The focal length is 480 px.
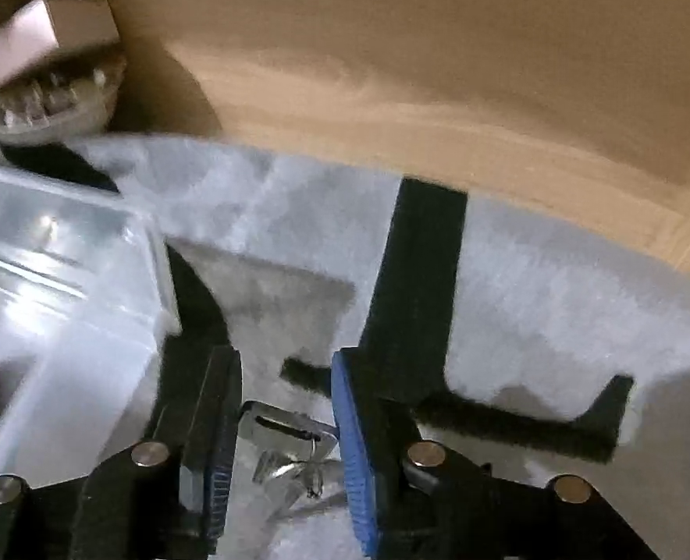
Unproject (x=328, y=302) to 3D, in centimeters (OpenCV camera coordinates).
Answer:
(-0.8, 1.1, 23.4)

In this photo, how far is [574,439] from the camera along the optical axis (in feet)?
0.656

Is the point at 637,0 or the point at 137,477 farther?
the point at 637,0

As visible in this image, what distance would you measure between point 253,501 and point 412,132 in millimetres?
242

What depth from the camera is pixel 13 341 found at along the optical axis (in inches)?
7.55

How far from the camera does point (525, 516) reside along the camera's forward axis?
72 mm

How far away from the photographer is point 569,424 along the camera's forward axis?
0.205 meters

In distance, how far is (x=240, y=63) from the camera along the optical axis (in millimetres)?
293

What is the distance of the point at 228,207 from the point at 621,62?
0.251 m

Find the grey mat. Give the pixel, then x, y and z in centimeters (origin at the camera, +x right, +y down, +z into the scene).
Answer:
(568, 292), at (12.2, 0.8, 24.2)

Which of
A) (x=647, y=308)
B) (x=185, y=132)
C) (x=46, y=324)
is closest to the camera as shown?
(x=46, y=324)

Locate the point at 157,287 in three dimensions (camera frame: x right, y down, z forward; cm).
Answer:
(-7.6, 0.4, 18.6)

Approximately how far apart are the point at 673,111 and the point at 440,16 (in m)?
0.163

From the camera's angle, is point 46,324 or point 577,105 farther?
point 577,105

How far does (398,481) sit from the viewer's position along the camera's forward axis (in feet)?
0.254

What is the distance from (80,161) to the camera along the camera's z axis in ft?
0.852

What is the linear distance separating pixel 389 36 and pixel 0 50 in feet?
0.821

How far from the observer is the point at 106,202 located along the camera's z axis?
6.11 inches
